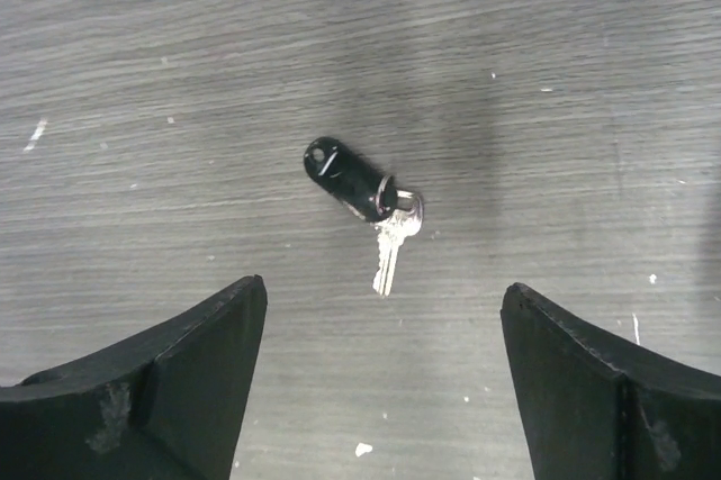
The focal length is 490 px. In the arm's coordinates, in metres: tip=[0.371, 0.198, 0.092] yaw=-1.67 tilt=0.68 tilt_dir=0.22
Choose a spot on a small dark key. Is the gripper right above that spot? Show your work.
Small dark key: at (339, 170)
Spot straight below the gripper: (424, 236)
Offset right in the picture: about -0.038 m
Offset up in the picture: about 0.029 m
Picture right, in the arm's axes = (cos(yaw), sin(yaw)) = (cos(-1.67), sin(-1.67)) = (-0.099, -0.995)
Picture up, in the arm's axes = (-sin(yaw), cos(yaw)) = (0.995, -0.099)
Move = offset right * picture right + offset up * picture up = -0.038 * (-0.099, -0.995) + 0.029 * (0.995, -0.099) = (0.033, 0.035) m
New position = tip + move = (0.371, 0.198) + (0.033, 0.035) = (0.404, 0.233) m
Length of the move = sqrt(0.033^2 + 0.035^2) = 0.048 m
Lined up (within 0.02 m)? 0.048 >= 0.02, so no
